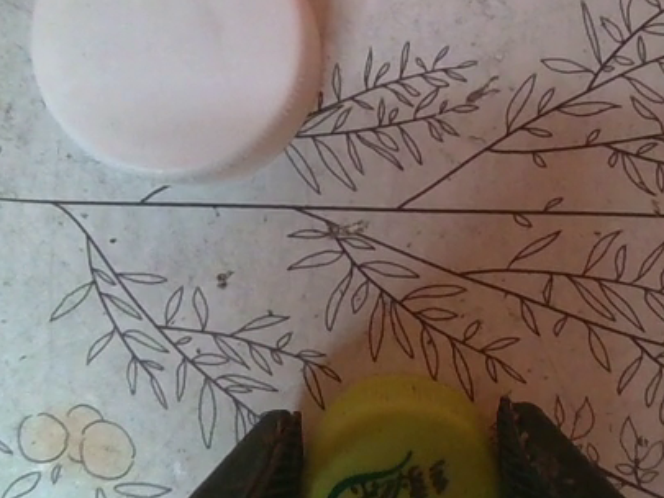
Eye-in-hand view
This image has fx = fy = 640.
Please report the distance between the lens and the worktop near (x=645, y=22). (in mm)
about 91 millimetres
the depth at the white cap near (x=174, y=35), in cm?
about 8.9 centimetres
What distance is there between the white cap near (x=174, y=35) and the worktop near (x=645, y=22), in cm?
about 6.9 centimetres
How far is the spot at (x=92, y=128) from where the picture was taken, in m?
about 0.091 metres
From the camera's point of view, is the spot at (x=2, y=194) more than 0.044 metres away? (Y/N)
Y
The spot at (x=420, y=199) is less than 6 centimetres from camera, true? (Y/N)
N
